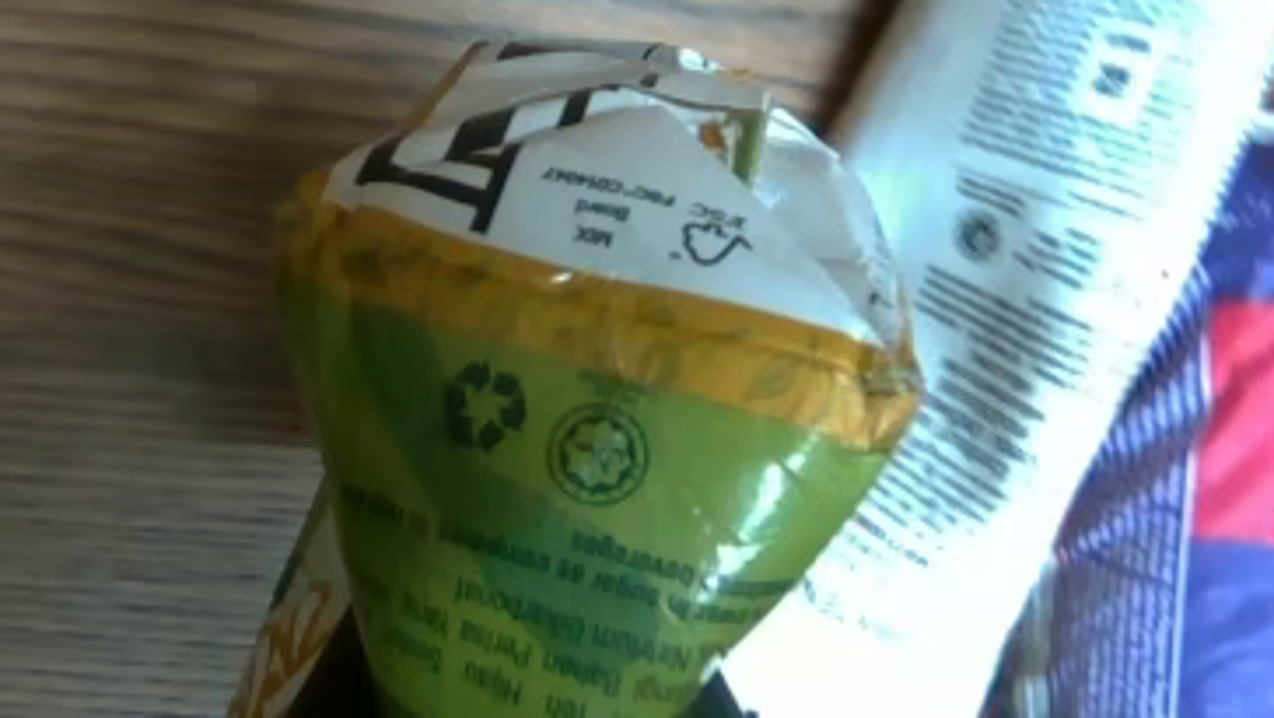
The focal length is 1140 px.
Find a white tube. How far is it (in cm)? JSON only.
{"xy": [1065, 82], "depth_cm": 16.0}
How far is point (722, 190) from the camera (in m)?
0.071
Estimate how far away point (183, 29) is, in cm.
19.4
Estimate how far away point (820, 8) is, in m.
0.202
